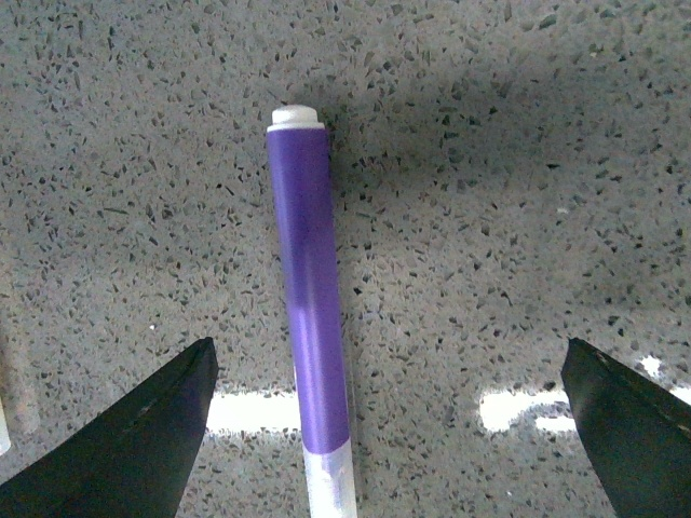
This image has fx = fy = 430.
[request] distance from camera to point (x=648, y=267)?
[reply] Seen from the camera, point (x=648, y=267) lies at a depth of 11.0 cm.
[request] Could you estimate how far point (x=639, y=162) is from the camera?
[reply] In this image, the depth of point (x=639, y=162) is roughly 10.5 cm.
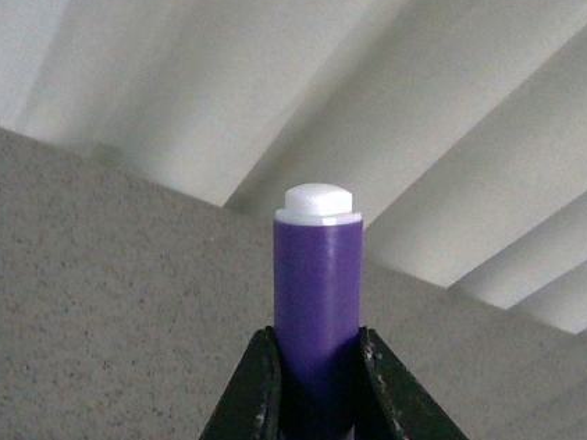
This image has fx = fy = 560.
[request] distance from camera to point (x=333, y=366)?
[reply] Seen from the camera, point (x=333, y=366) lies at a depth of 9.1 cm.
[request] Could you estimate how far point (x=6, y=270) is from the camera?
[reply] In this image, the depth of point (x=6, y=270) is roughly 32.3 cm.
